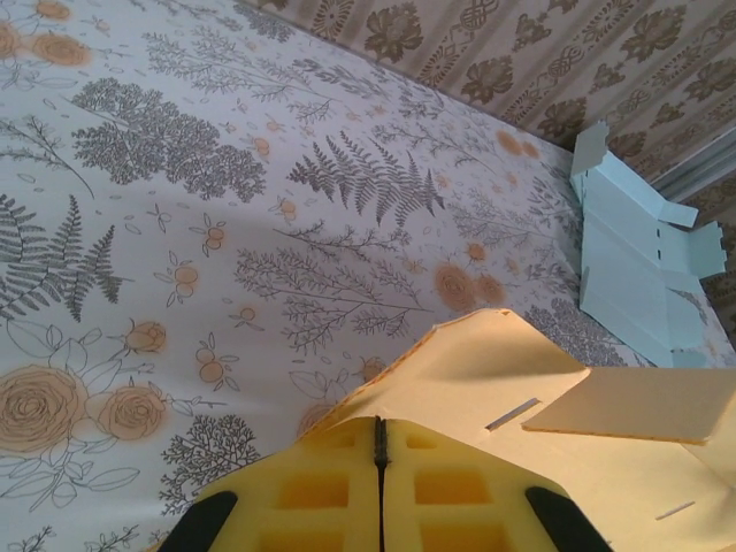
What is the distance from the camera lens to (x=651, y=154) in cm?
71.4

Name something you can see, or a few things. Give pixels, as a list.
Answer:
- cardboard (507, 368)

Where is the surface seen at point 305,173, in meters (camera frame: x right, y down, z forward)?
(-0.053, -0.083, 0.358)

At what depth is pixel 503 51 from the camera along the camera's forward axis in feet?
1.738

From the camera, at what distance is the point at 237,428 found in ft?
0.792

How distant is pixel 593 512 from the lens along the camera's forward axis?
194 mm

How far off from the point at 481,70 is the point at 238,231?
1.326 ft

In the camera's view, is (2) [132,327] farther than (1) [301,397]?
No

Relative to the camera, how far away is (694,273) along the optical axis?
0.603 m

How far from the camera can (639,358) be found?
472 millimetres

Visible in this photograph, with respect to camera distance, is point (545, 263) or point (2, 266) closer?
point (2, 266)

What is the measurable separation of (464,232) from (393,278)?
0.109 meters

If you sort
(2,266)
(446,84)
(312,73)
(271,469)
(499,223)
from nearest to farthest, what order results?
1. (271,469)
2. (2,266)
3. (312,73)
4. (499,223)
5. (446,84)

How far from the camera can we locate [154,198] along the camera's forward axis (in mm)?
282

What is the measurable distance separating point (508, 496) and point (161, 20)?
1.398 ft

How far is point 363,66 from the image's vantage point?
0.477m

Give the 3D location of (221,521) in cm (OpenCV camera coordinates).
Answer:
(-1.9, 3.1, 5.6)

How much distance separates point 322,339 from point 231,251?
0.082 metres
